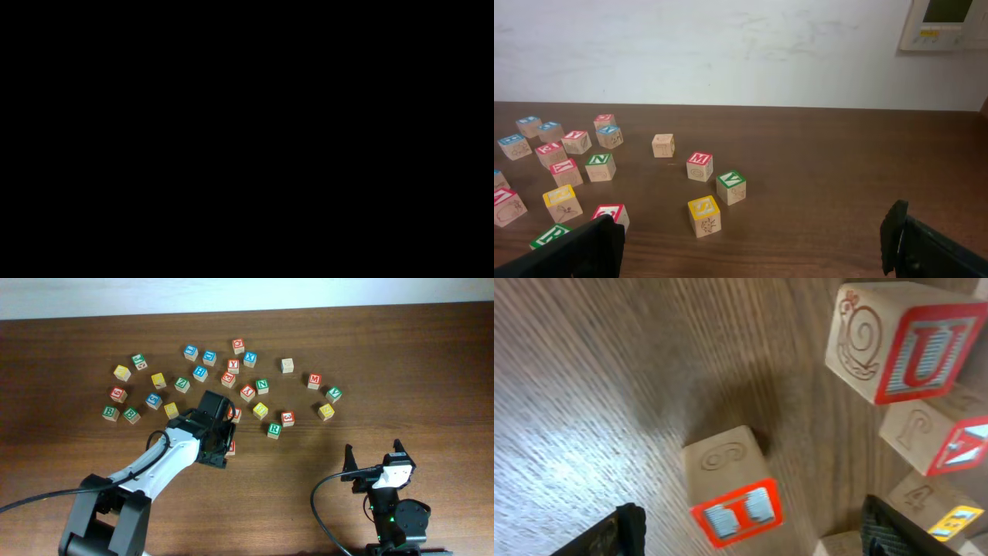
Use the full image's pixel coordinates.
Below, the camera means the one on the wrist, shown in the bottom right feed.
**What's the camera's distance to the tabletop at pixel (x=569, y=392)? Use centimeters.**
It's 9.1 centimeters away.

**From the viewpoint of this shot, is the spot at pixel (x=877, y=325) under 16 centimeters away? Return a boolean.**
True

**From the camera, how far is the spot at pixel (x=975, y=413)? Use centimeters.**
Approximately 10.9 centimeters.

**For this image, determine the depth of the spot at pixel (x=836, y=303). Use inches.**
3.8 inches, roughly.

